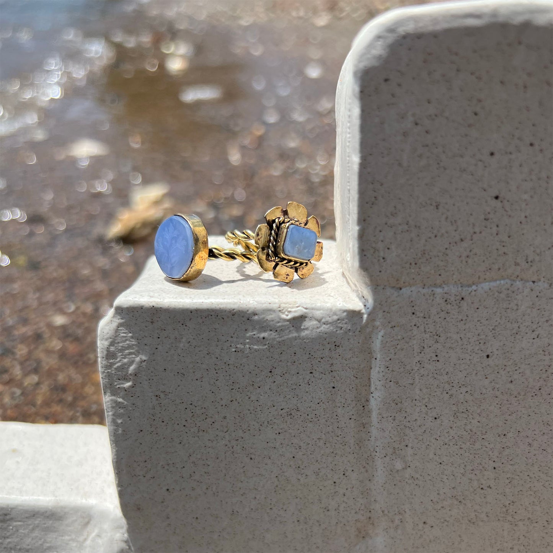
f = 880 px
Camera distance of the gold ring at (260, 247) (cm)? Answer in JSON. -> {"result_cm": 17.2}
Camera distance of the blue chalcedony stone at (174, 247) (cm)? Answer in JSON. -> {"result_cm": 16.8}
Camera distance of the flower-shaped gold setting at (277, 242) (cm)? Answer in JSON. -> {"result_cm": 17.0}
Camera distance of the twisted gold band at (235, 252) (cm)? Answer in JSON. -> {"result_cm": 17.7}
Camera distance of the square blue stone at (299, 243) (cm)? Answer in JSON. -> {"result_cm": 17.1}
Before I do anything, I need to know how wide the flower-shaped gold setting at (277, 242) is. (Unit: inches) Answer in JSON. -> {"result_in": 0.6}
